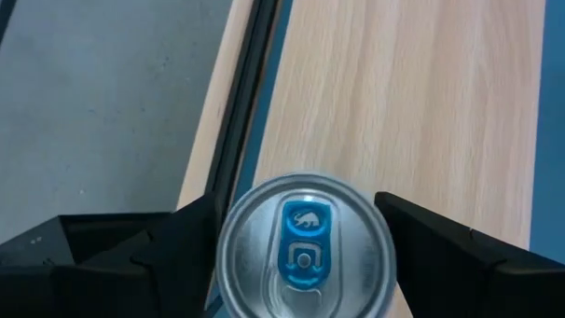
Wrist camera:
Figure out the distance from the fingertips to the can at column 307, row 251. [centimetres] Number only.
2.5

